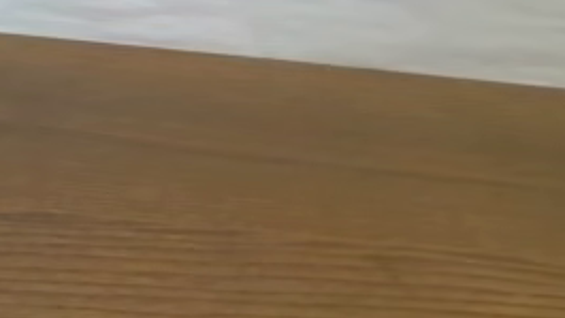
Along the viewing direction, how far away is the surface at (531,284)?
17.2 inches
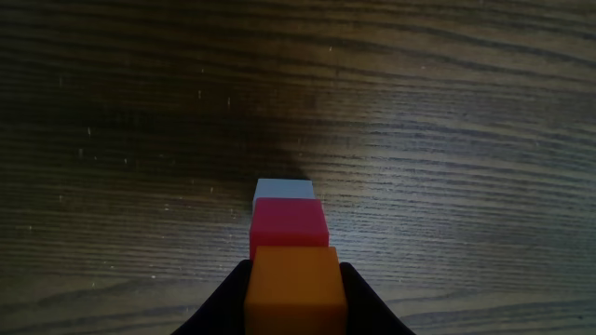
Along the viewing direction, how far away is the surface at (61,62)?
5.0 inches
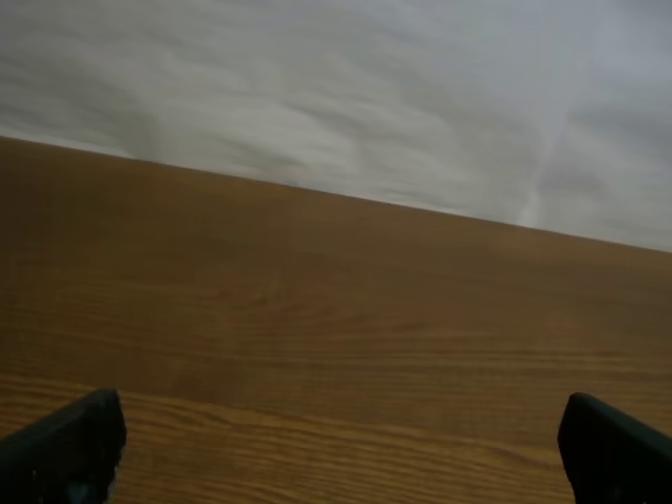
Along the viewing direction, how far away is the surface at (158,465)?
10.3 inches
